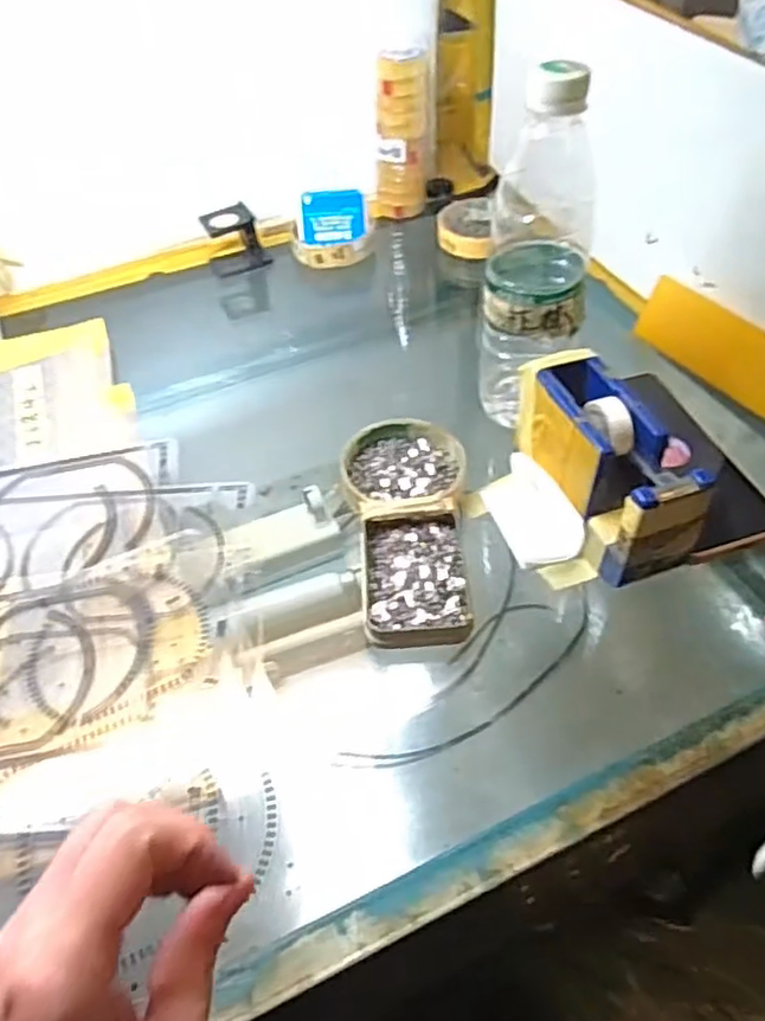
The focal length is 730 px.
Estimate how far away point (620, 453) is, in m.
0.410
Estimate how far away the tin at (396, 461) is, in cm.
49.2
